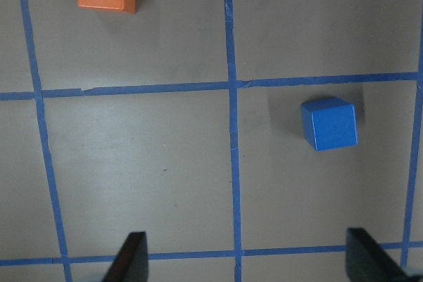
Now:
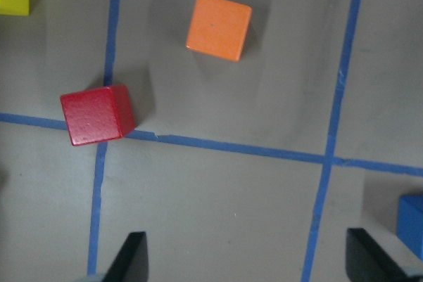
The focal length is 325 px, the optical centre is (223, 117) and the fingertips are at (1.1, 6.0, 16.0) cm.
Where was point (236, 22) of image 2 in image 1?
out of view
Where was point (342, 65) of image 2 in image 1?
out of view
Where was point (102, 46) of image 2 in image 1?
[19, 21]
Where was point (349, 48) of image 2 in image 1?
out of view
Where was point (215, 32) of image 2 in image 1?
out of view
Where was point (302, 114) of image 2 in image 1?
[201, 49]
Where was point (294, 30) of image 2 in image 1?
out of view
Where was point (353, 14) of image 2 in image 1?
out of view
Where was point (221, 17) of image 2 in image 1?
out of view
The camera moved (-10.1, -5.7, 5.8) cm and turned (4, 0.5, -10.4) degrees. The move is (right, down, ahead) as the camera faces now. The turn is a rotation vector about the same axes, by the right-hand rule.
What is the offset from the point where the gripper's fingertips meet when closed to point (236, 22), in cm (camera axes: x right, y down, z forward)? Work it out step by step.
In image 1: out of view, so can't triangulate
Depth by eye ~ 28.8 cm
Right of the camera = (x - centre x) * depth / focal length = (236 - 223) * 28.8 / 325 = 1.2 cm
Down from the camera = (y - centre y) * depth / focal length = (22 - 117) * 28.8 / 325 = -8.4 cm
Offset = (right, down, depth) - fingertips = (1.2, -8.4, 28.8) - (1.1, 6.0, 16.0) = (0.1, -14.4, 12.8) cm
Between the fingers? no
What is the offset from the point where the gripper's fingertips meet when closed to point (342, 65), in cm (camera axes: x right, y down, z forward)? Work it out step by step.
In image 1: out of view, so can't triangulate
Depth by eye ~ 33.9 cm
Right of the camera = (x - centre x) * depth / focal length = (342 - 223) * 33.9 / 325 = 12.4 cm
Down from the camera = (y - centre y) * depth / focal length = (65 - 117) * 33.9 / 325 = -5.4 cm
Offset = (right, down, depth) - fingertips = (12.4, -5.4, 33.9) - (1.1, 6.0, 16.0) = (11.3, -11.4, 17.9) cm
Between the fingers? no
